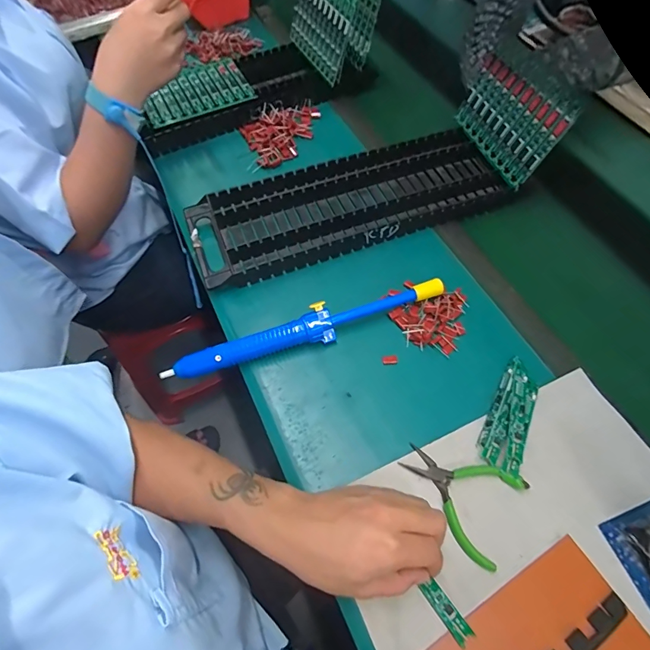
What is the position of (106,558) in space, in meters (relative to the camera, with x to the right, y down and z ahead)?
(-0.135, 0.145, 0.245)

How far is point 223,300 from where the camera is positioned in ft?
1.575

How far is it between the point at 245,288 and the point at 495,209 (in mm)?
363

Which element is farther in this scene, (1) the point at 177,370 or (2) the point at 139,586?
(1) the point at 177,370

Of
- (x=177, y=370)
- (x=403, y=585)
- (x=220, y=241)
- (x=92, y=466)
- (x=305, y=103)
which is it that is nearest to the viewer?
(x=92, y=466)

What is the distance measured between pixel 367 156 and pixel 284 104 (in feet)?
0.591

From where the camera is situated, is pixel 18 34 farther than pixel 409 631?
Yes

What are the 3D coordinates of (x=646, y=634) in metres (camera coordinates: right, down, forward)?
(0.256, 0.246, 0.314)

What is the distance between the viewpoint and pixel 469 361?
0.434 m

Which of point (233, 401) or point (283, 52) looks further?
point (233, 401)

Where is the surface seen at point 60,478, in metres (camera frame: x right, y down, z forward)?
(-0.167, 0.097, 0.251)

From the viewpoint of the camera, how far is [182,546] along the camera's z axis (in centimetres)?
34.2

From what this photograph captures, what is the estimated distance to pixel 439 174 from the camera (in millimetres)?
583

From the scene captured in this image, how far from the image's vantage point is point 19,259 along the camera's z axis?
16.67 inches

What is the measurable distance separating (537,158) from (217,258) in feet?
1.424

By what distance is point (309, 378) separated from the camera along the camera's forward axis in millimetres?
429

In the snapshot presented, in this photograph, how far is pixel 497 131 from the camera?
53.4 cm

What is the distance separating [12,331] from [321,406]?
344 millimetres

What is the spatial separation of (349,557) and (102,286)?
599 mm

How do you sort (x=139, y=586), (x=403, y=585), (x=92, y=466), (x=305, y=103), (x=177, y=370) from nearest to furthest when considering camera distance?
(x=139, y=586)
(x=92, y=466)
(x=403, y=585)
(x=177, y=370)
(x=305, y=103)

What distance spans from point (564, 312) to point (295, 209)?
0.378 meters

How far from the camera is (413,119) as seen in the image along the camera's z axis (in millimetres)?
724

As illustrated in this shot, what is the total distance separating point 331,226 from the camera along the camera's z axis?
1.686 feet
